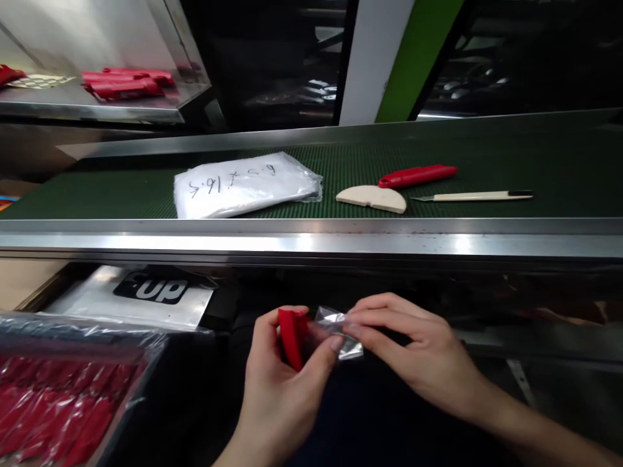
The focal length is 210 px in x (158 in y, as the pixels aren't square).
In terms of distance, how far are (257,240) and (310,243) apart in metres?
0.073

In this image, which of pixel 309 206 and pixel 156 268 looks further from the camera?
pixel 156 268

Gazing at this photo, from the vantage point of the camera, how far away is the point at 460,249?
238 millimetres

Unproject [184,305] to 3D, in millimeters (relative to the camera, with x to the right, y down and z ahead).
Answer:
(-299, 228, 491)

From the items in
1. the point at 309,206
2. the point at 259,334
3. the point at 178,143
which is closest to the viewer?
the point at 259,334

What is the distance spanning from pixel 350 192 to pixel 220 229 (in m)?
0.204

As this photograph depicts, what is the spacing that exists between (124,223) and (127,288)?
343 millimetres

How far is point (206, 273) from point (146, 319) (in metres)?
0.222

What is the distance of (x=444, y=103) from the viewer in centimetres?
75.6

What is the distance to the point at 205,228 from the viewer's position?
0.291 m

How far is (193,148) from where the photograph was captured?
0.494 metres

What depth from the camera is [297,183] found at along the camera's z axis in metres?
0.334

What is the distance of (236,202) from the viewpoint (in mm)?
313

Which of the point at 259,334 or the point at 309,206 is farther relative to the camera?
the point at 309,206

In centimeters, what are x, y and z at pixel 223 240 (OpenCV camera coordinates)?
(-12.0, 1.2, 28.5)

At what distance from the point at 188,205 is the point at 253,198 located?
0.102 m

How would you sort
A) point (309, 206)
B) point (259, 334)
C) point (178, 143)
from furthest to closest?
1. point (178, 143)
2. point (309, 206)
3. point (259, 334)

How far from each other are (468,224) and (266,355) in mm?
286

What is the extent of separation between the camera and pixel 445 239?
0.250 metres

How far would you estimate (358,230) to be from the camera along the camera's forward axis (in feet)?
0.891

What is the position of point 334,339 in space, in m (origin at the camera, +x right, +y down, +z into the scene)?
(0.021, 0.128, 0.186)

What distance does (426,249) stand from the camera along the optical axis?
0.804 ft
